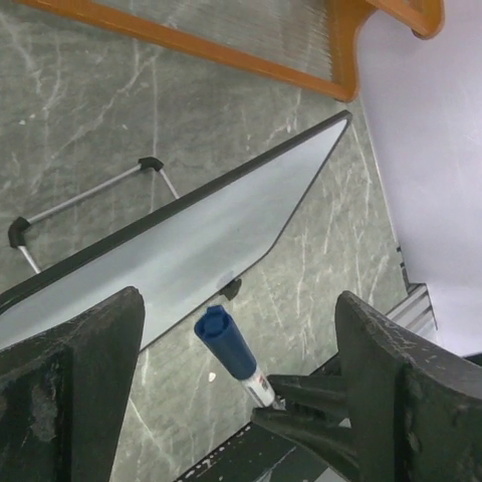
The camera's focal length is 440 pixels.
- the blue cap at (217, 330) aperture needed: 12 mm
- measured depth of the blue cap at (217, 330): 150 mm
